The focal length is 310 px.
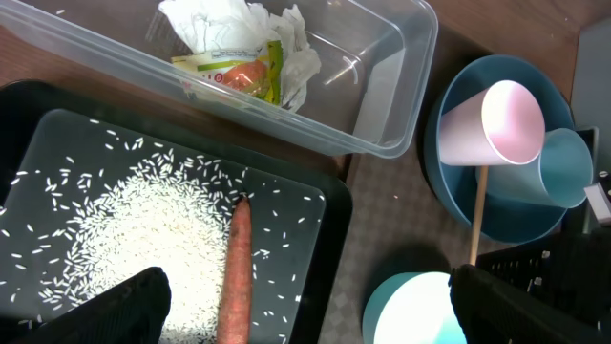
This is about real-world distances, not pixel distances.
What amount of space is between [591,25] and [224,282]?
611 mm

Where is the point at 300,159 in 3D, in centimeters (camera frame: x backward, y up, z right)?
(-30.2, 1.3, -0.7)

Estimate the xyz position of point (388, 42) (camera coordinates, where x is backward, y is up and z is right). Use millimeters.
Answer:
(-289, 122, 75)

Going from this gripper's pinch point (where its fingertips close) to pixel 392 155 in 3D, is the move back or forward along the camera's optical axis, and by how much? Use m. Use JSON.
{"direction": "forward", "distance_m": 0.132}

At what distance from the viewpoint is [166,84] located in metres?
0.234

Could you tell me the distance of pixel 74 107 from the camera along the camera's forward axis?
241mm

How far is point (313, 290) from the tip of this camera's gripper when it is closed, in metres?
0.205

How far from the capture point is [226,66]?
237 mm

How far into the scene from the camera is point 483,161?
0.284 metres

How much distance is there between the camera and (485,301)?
0.250 feet

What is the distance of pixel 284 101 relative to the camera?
25.3cm

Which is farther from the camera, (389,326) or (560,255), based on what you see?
(389,326)

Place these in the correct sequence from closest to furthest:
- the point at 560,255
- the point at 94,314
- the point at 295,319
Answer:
the point at 94,314 < the point at 560,255 < the point at 295,319

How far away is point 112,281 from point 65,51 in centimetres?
18.1

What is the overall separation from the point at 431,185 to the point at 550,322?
297mm

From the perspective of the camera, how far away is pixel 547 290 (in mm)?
209

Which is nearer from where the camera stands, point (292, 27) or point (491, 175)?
point (292, 27)

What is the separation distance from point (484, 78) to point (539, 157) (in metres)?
0.118

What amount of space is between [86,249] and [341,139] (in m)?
0.216

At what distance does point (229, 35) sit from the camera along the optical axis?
256 millimetres

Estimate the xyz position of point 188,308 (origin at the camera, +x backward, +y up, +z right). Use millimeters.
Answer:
(-261, -115, -101)

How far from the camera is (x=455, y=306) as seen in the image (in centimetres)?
9.1

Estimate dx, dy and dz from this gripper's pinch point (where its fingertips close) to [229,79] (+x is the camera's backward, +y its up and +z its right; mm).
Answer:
(-142, 105, -59)

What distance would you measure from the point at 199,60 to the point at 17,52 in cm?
14.2

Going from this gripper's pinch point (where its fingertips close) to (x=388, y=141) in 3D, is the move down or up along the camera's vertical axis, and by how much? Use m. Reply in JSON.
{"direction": "up", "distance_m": 0.058}

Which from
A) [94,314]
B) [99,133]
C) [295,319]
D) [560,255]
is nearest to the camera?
[94,314]

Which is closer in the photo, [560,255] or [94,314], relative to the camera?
[94,314]
